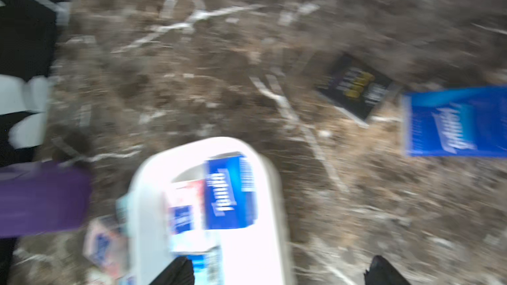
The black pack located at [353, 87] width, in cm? About 5.6cm.
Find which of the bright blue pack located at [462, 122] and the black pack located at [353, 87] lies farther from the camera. The black pack.
